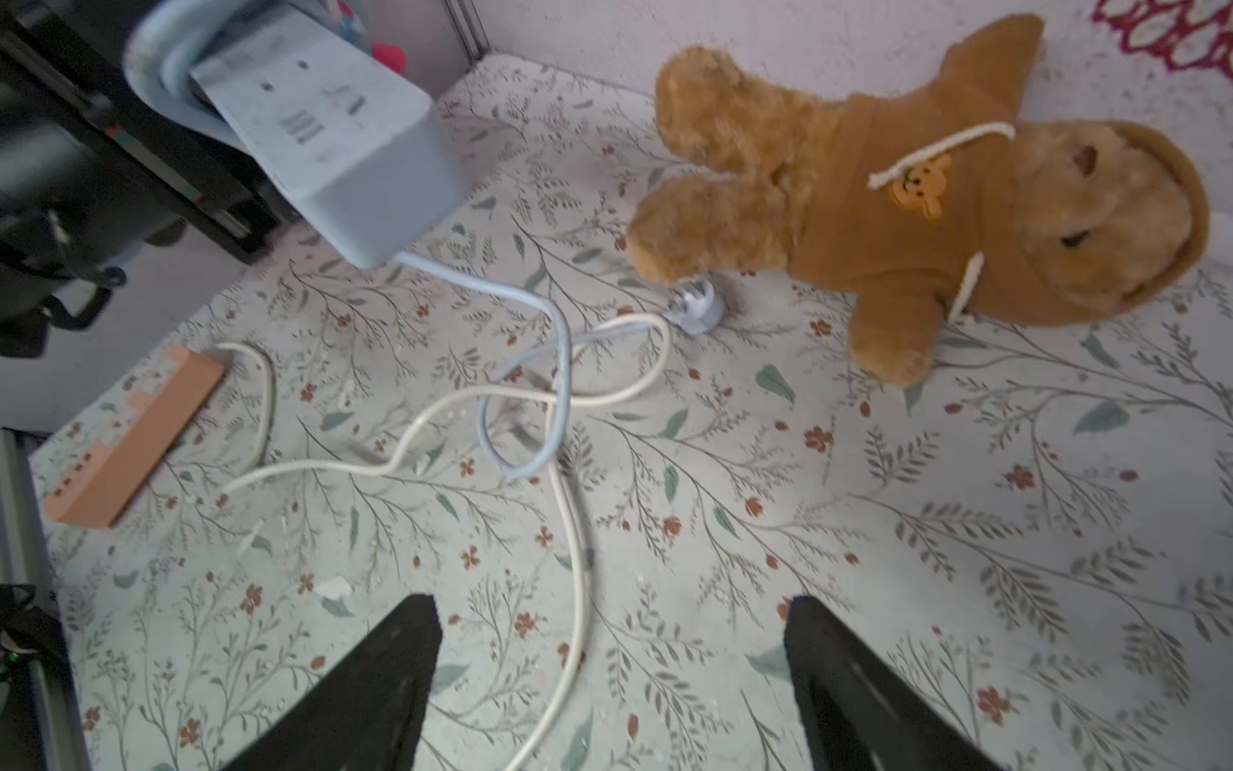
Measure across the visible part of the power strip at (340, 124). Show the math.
Physical span ≈ 4.3 cm
Edge pixels: (271, 179), (401, 78)
Apparent span = √((401 − 271)² + (179 − 78)²) = 165 px
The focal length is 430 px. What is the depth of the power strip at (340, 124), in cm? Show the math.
Distance from the camera = focal length × physical span ÷ apparent span = 430 × 4.3 ÷ 165 = 11.2 cm
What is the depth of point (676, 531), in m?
0.28
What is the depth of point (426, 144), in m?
0.12
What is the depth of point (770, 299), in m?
0.34
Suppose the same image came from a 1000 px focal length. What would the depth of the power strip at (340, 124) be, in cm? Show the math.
Distance from the camera = focal length × physical span ÷ apparent span = 1000 × 4.3 ÷ 165 = 26.1 cm
